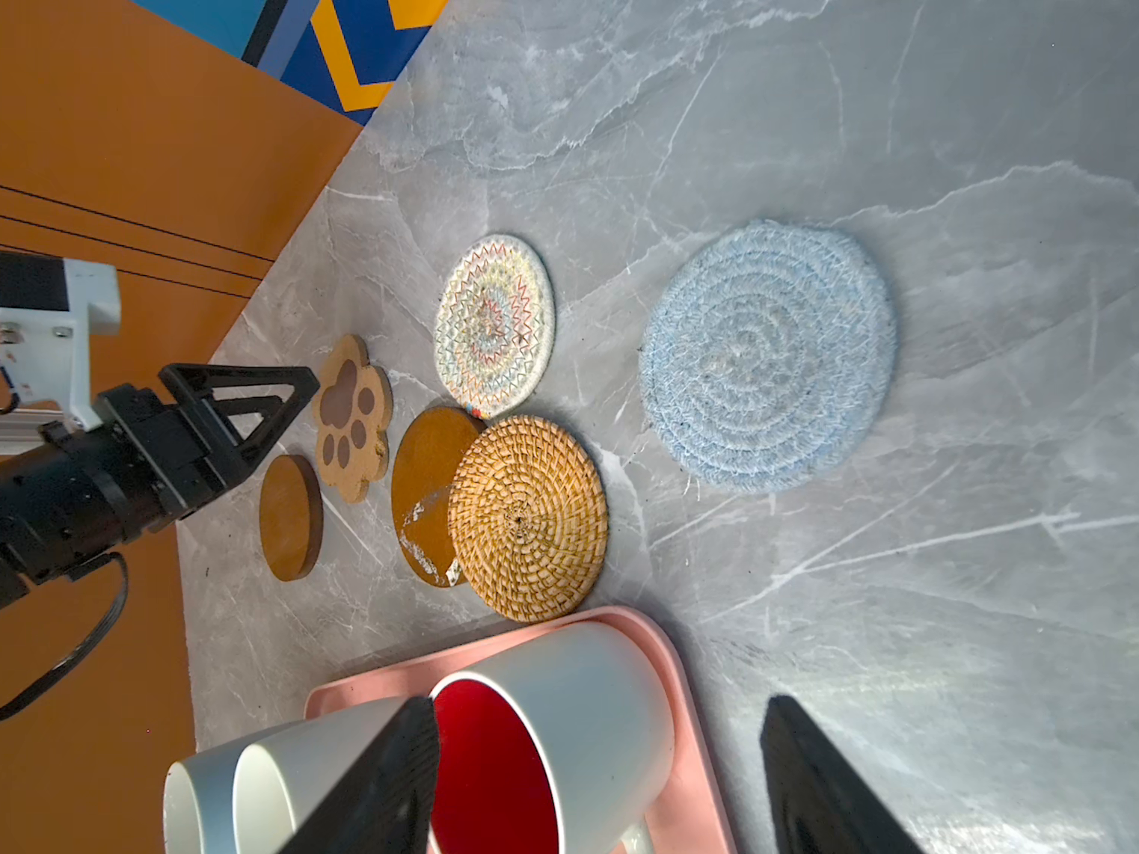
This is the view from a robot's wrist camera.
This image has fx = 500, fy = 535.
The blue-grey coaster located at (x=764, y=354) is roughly 0.107 m across.
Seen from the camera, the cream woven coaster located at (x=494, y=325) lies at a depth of 0.305 m.
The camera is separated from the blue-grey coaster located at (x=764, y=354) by 0.209 m.
